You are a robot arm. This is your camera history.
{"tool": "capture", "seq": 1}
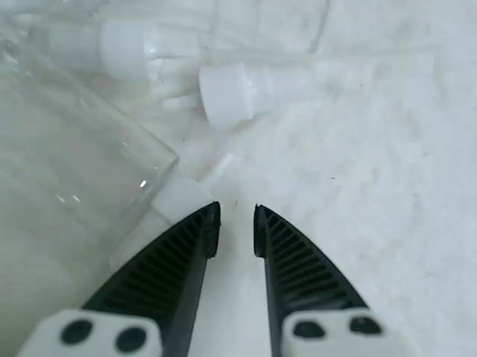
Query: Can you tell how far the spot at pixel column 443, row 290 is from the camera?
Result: About 145mm.
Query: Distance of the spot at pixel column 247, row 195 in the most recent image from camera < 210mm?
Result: Yes.
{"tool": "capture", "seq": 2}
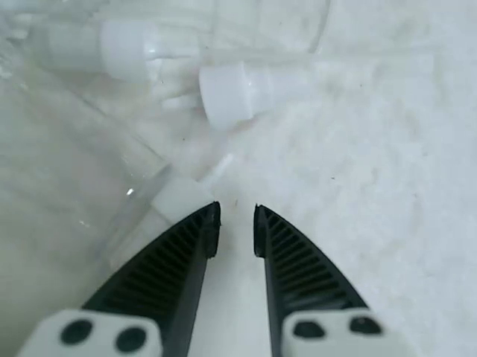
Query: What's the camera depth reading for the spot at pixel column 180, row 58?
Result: About 143mm.
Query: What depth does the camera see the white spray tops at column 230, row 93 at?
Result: About 129mm.
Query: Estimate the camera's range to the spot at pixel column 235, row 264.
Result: About 141mm.
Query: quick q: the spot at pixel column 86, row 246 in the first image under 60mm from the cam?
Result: No.
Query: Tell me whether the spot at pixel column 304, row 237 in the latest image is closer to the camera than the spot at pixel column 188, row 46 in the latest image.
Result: Yes.
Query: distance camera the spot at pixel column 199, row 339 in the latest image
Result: About 139mm.
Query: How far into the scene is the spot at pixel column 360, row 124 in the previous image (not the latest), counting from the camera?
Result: About 146mm.
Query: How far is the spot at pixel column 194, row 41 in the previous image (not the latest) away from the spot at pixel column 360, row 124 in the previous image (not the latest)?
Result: About 79mm.
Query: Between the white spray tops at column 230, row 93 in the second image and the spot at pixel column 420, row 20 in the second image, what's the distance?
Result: About 95mm.
